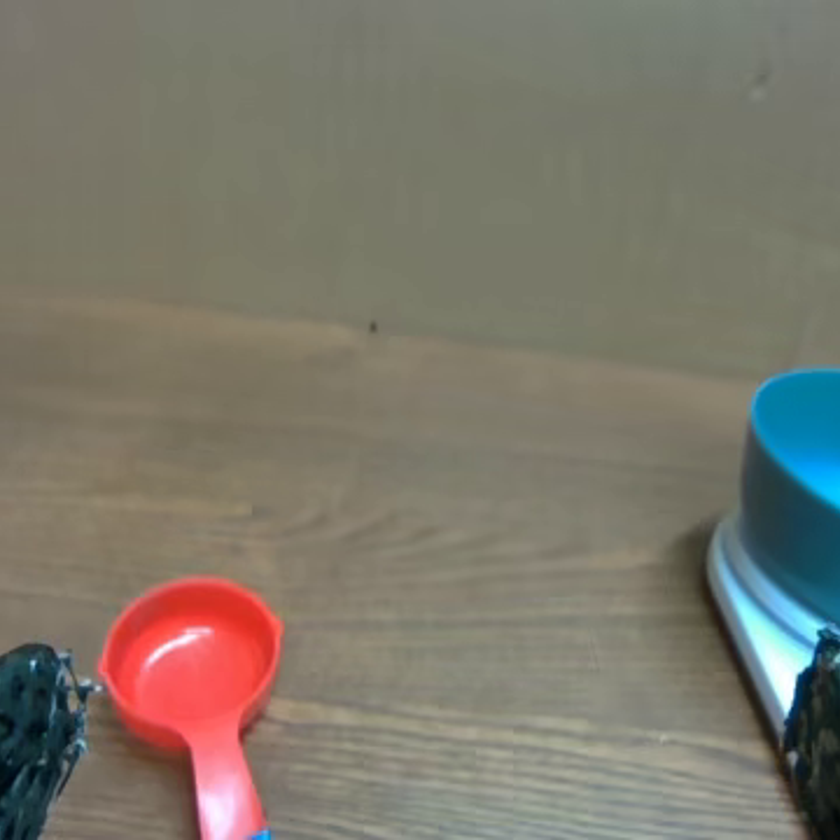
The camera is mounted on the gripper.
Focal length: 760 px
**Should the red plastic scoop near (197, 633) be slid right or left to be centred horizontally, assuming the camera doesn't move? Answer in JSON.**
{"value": "right"}

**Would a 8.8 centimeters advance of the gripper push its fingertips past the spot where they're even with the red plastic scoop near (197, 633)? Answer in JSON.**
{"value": false}

